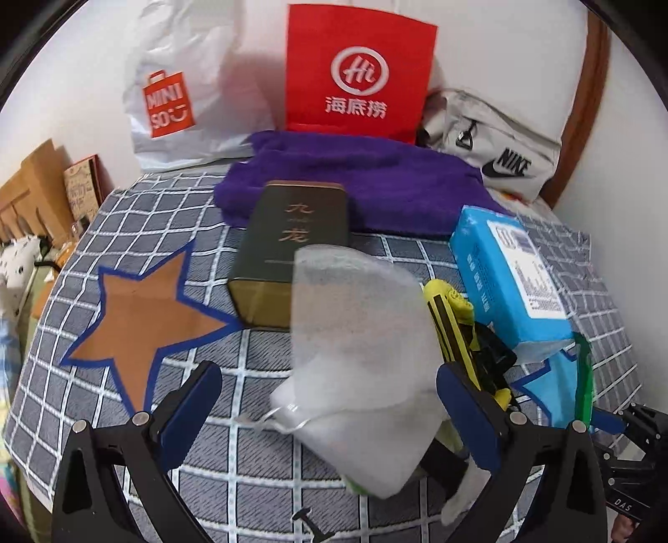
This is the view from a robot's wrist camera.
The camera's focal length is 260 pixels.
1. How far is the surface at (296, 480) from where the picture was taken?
13.0 cm
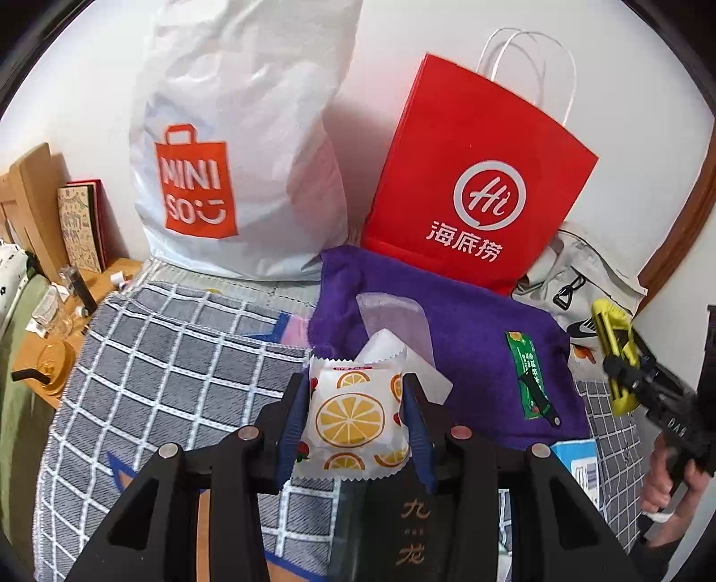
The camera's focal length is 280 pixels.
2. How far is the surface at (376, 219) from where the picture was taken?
30.1 cm
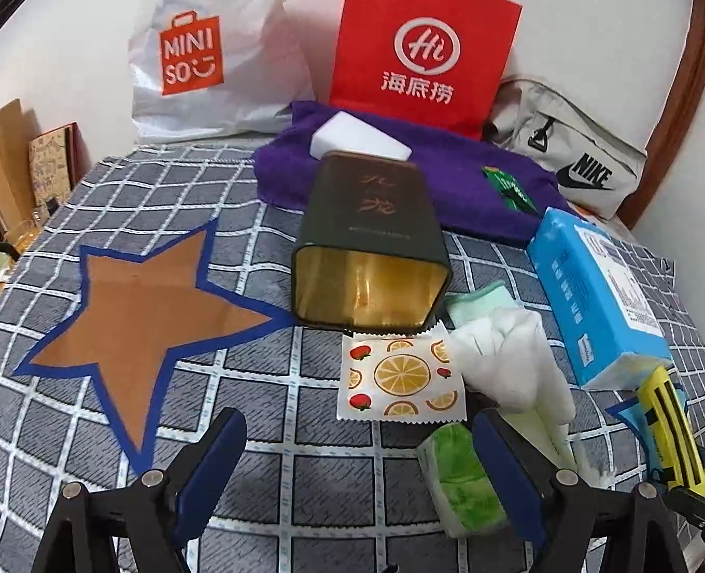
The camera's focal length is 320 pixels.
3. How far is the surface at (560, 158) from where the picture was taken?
39.9 cm
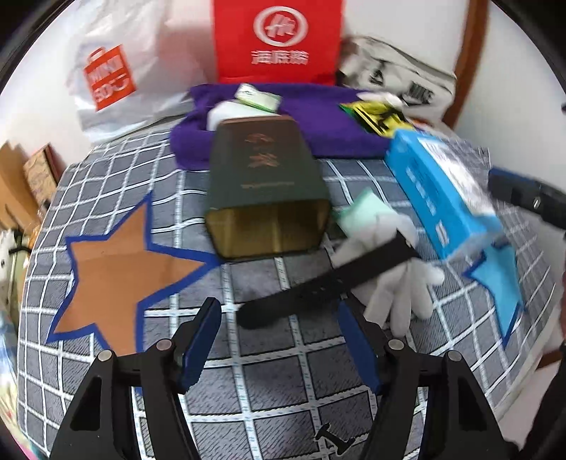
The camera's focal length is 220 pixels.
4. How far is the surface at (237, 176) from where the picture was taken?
13.1 cm
